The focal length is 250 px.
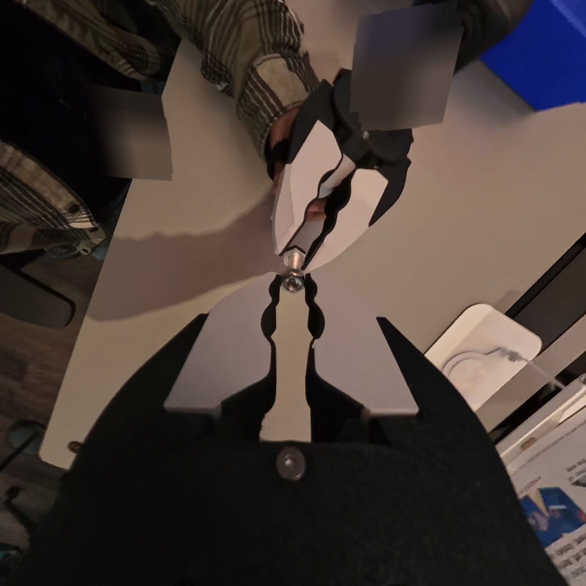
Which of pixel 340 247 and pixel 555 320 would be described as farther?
pixel 555 320

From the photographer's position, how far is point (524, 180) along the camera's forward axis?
331 mm

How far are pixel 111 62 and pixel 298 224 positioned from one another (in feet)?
1.191

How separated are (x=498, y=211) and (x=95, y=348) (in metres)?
0.658

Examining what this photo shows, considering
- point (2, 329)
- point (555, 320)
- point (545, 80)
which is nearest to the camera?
point (545, 80)

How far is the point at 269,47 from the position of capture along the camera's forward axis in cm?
21.2

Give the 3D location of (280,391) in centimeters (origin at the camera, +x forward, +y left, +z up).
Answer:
(45.2, 2.4, -18.1)

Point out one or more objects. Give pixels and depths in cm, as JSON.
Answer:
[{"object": "nut", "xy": [292, 283], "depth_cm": 13.8}]

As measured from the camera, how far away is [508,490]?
0.162 feet

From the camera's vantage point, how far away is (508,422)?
0.518 metres

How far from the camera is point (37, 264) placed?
3.732 feet

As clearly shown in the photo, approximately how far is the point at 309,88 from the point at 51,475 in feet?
8.104

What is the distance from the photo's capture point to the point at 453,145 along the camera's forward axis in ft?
1.035

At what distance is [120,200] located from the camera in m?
0.415

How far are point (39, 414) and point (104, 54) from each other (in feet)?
6.357

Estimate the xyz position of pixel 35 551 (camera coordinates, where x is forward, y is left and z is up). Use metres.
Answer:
(0.041, 0.043, -0.043)

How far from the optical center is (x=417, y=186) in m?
0.333

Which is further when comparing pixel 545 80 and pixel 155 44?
pixel 155 44
